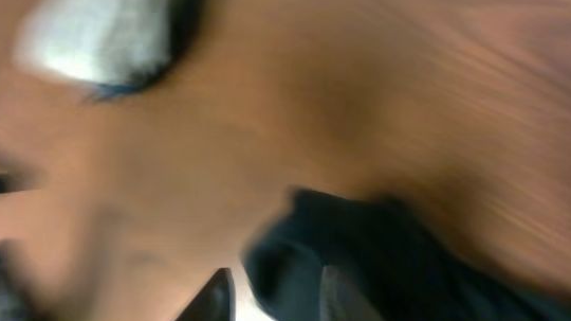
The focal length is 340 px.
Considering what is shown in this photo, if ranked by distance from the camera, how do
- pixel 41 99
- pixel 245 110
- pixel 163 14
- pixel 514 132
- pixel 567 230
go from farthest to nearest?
pixel 41 99 > pixel 163 14 > pixel 245 110 > pixel 514 132 > pixel 567 230

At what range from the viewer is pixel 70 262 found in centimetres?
45.5

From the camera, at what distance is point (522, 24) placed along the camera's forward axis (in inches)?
13.20

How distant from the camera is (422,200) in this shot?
0.322 m

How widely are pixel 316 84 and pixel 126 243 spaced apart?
0.309 meters

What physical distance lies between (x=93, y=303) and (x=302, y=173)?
1.033 ft

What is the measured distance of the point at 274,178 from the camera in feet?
1.253

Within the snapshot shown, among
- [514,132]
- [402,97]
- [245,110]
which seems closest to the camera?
[514,132]

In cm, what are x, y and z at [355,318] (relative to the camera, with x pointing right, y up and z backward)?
(1.5, -3.3, -7.1)

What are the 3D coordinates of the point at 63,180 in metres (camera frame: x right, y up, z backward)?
(-0.334, -0.030, -0.504)

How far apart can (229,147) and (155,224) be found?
13.4cm

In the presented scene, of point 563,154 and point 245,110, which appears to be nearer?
point 563,154

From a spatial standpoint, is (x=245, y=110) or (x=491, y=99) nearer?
(x=491, y=99)

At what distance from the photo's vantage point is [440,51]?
14.05 inches

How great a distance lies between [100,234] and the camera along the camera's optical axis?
449 millimetres

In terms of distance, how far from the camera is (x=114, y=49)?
0.445 meters

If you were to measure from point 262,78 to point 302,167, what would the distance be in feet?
0.424

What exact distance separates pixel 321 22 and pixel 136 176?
30.9cm

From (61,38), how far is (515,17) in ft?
1.709

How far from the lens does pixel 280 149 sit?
389 millimetres

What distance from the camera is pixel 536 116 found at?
30.9 cm

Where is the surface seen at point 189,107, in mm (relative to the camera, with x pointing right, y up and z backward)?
(-128, 70, -455)

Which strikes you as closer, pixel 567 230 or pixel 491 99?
pixel 567 230
